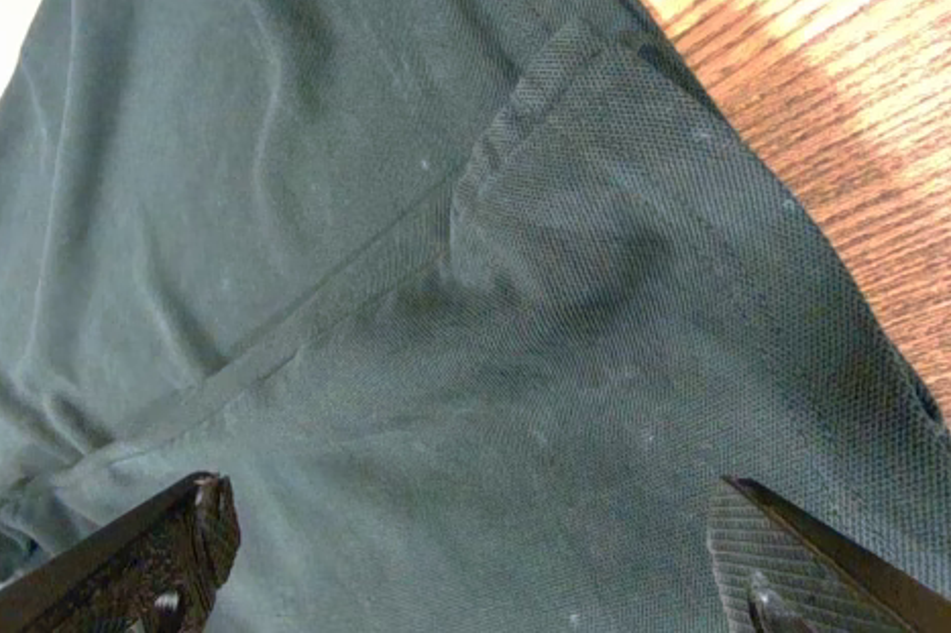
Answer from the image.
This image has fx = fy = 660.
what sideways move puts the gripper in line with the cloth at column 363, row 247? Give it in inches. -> Roughly 1.3 in to the left.
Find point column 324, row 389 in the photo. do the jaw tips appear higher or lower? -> The jaw tips are lower in the photo.
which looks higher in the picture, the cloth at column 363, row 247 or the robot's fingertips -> The cloth at column 363, row 247 is higher in the picture.
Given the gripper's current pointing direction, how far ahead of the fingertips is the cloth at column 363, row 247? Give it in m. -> Estimated 0.106 m.
